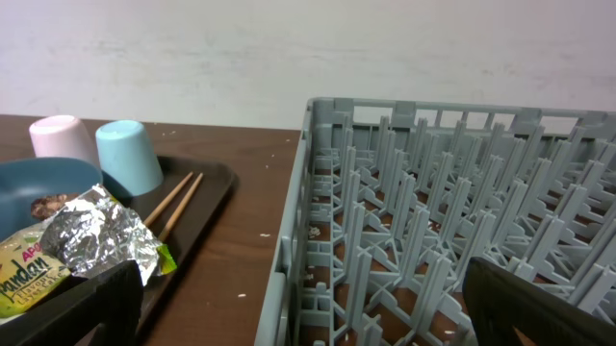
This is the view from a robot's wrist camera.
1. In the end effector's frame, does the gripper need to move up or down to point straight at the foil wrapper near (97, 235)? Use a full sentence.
In the tool frame, pointing straight at the foil wrapper near (97, 235) requires the gripper to move down.
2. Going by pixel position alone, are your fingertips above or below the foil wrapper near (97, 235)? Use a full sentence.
The fingertips appear below the foil wrapper near (97, 235) in the picture.
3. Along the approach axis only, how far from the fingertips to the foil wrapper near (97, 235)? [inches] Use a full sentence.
The foil wrapper near (97, 235) lies ahead of the gripper tips, along the gripper axis, by 5.6 inches.
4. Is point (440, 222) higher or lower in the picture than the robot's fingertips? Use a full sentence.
Point (440, 222) is higher in the picture.
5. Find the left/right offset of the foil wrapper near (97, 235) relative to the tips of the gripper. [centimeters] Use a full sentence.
The left/right gap between the gripper fingers and the foil wrapper near (97, 235) measures 17.5 centimeters to the left.
